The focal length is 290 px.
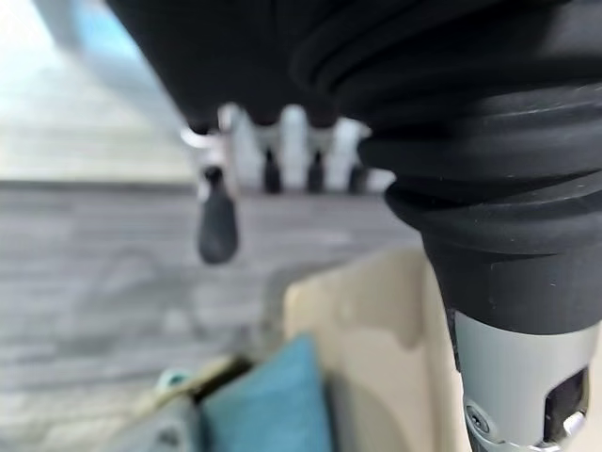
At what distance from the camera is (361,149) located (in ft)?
0.262

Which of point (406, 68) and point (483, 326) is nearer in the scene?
point (406, 68)

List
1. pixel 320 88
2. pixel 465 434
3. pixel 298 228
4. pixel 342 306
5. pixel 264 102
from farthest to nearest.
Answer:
pixel 298 228 → pixel 342 306 → pixel 465 434 → pixel 264 102 → pixel 320 88

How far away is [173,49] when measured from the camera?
0.362 ft

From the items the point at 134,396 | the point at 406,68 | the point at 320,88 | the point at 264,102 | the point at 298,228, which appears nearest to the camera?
the point at 406,68

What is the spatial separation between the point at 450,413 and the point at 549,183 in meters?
0.194

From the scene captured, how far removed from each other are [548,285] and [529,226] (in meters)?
0.022

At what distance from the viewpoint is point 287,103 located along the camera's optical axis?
0.134 meters

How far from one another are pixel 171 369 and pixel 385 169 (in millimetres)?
597

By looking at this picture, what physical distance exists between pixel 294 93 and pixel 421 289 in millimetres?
164

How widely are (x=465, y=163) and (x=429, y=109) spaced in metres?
0.014

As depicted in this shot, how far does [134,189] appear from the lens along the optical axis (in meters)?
0.657

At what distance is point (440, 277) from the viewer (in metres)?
0.093

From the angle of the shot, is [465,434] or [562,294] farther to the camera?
[465,434]

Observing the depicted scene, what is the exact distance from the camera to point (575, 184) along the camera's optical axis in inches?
2.37

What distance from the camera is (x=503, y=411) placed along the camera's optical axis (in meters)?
0.096

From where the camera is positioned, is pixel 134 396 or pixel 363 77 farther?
pixel 134 396

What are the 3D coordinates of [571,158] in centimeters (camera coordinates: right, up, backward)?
(4.9, 1.6, -5.4)

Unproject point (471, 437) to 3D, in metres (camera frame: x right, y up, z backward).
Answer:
(0.077, -0.091, -0.138)

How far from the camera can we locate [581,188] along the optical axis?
0.198ft

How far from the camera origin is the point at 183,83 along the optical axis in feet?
0.417

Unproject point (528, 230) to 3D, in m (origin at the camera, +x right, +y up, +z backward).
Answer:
(0.047, 0.003, -0.063)

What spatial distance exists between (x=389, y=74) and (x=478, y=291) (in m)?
0.062
